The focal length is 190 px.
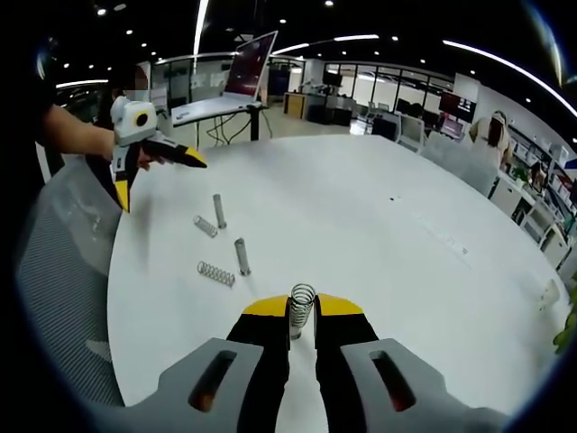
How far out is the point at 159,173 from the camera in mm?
433

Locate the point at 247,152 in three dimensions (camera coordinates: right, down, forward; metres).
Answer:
(-0.154, -0.187, 0.565)

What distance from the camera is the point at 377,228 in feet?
1.07

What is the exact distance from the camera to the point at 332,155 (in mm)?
609

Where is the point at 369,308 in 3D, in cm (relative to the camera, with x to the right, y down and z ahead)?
(8.8, 11.7, 20.1)

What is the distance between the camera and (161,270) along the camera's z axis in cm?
21.1

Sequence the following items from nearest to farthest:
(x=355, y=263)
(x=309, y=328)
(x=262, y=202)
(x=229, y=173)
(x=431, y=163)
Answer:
(x=309, y=328) < (x=355, y=263) < (x=262, y=202) < (x=229, y=173) < (x=431, y=163)

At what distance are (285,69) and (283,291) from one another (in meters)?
6.55

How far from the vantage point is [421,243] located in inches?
11.85

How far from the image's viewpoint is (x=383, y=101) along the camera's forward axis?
4.82m

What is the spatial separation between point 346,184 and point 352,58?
6.57 metres

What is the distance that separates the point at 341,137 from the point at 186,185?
2.314ft

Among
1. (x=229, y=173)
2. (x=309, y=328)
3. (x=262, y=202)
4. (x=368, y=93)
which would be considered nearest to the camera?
(x=309, y=328)

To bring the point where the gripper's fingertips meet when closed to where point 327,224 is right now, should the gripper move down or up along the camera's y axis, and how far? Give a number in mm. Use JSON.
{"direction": "up", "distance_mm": 42}

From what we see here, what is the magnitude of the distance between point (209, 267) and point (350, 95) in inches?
263.64

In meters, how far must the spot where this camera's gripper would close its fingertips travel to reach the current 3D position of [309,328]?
0.09

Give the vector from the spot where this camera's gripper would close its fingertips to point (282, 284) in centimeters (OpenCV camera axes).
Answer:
(-2.1, 2.7, 9.9)

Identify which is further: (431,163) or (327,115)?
(327,115)

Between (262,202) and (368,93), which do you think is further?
(368,93)

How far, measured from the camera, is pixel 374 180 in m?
0.49

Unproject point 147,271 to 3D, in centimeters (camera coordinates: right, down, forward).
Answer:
(-21.3, 8.4, 20.2)

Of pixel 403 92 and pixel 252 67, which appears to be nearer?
pixel 252 67

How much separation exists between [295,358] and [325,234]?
194 millimetres

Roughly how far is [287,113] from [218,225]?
216.82 inches

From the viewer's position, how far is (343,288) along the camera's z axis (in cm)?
22.5

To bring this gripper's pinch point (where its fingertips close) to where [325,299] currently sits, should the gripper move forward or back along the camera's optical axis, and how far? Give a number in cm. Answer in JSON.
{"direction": "back", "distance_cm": 2.8}

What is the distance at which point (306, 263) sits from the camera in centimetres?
25.3
